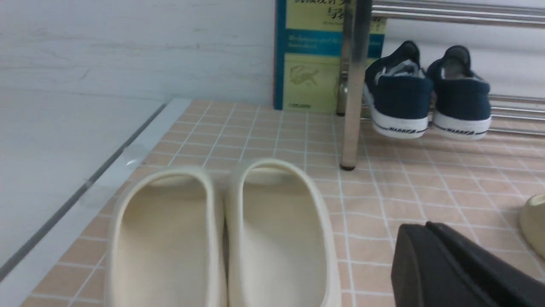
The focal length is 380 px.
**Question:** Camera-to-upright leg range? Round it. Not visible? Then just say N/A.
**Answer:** Around 51 cm

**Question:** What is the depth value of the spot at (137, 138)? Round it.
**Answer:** Around 66 cm

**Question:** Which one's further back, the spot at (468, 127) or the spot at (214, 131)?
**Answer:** The spot at (214, 131)

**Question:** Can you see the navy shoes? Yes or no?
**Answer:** Yes

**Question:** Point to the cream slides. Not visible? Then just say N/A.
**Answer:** (221, 238)

